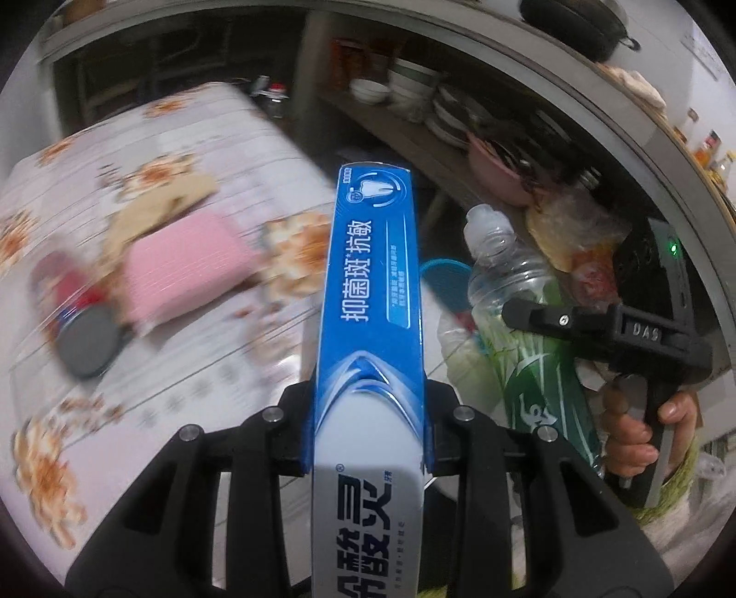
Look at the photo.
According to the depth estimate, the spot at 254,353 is 19 cm from the camera.
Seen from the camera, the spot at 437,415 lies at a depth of 8 cm.
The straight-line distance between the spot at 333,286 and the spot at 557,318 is 13 cm.
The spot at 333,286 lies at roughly 10 cm from the camera.
